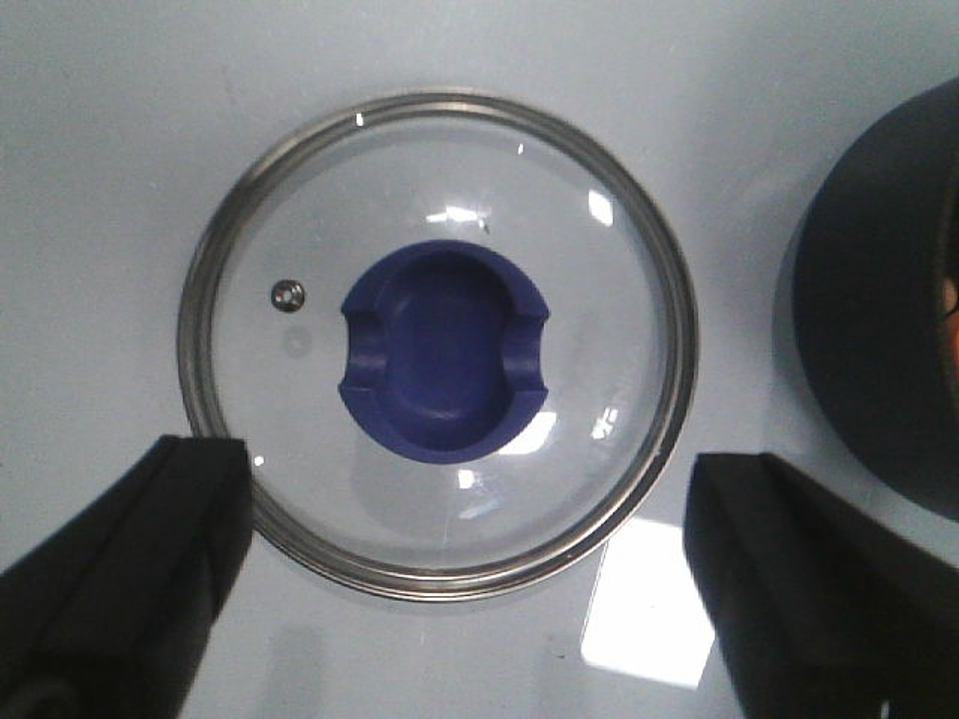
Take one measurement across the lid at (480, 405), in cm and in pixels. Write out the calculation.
Actual span ≈ 17.4 cm
Edge pixels: (300, 129), (579, 556)
Span in pixels = √((579 − 300)² + (556 − 129)²) = 510 px
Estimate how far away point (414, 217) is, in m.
0.253
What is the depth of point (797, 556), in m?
0.086
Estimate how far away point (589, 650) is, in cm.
25.8
